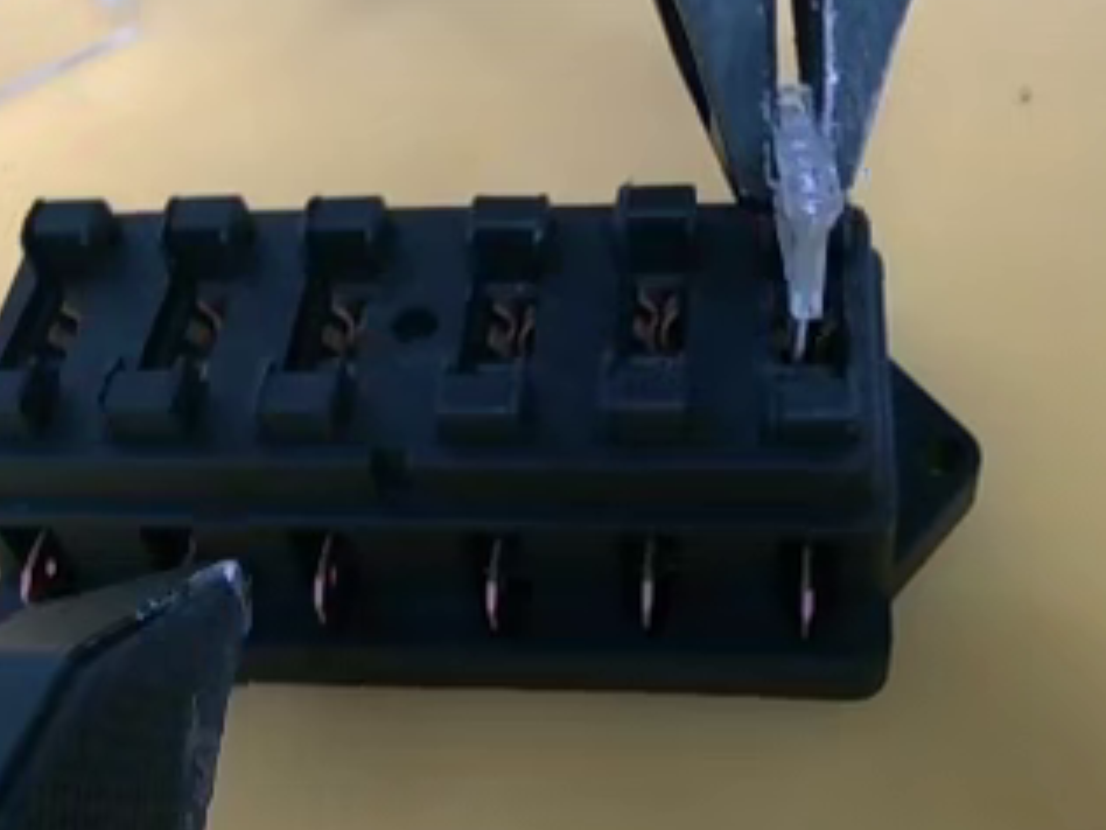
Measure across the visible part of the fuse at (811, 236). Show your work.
Physical span ≈ 2.0 cm
Edges: (798, 87), (819, 318)
Span in the image = √((819 - 798)² + (318 - 87)²) = 232 px
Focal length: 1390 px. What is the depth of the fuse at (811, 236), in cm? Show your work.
Distance from the camera = focal length × physical span / span in the image = 1390 × 2.0 / 232 = 12.0 cm
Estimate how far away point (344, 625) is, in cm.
13.8
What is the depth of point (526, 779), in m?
0.135
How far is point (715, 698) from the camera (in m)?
0.139
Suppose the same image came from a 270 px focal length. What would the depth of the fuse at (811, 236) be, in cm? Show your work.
Distance from the camera = focal length × physical span / span in the image = 270 × 2.0 / 232 = 2.3 cm
